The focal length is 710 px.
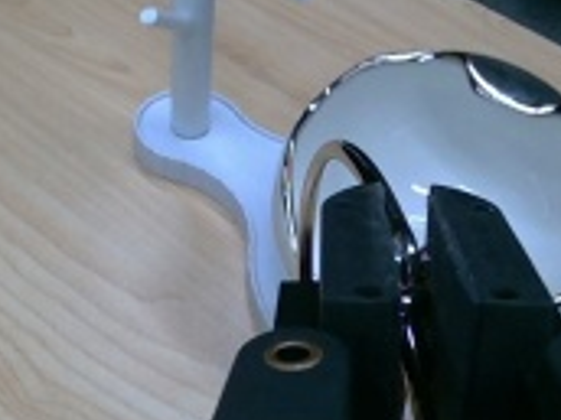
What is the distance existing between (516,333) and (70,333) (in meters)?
0.267

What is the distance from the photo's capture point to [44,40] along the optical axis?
0.441m

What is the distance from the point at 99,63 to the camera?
432mm

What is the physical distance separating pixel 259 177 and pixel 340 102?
8.1 centimetres

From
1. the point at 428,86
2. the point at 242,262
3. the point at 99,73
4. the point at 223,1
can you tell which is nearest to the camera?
the point at 428,86

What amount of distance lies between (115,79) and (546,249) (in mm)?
260

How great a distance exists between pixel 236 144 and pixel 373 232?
28.7cm

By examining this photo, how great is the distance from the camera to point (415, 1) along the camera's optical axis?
50.8cm

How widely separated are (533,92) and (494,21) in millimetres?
258

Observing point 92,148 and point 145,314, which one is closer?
point 145,314

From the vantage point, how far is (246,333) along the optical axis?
31.8 cm

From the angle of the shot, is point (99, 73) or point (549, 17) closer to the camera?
point (99, 73)

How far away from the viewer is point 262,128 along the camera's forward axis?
410 millimetres

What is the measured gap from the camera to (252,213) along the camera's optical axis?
346 mm

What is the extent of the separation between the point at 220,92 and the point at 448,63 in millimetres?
177

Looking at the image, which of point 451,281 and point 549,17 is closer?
point 451,281

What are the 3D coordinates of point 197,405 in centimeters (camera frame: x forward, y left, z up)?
(29.5, 3.3, -8.1)

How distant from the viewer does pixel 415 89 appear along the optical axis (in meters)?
0.303

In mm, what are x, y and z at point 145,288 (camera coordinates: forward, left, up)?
(330, 61, -36)

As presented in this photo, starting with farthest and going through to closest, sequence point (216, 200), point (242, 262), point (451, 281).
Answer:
1. point (216, 200)
2. point (242, 262)
3. point (451, 281)

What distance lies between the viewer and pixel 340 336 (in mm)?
80

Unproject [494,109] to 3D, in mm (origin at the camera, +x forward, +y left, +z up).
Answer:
(296, -92, 43)

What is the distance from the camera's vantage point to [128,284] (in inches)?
13.05
